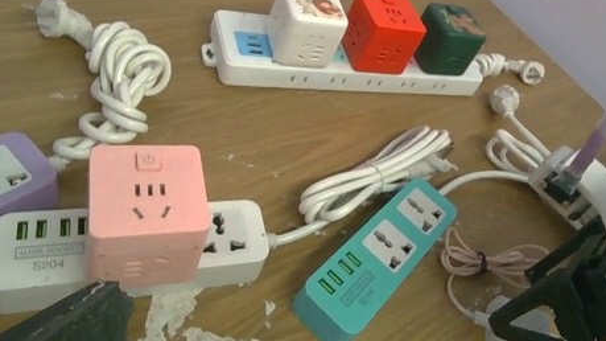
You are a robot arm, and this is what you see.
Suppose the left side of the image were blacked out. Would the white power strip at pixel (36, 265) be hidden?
yes
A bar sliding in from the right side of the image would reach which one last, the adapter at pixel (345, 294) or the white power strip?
the white power strip
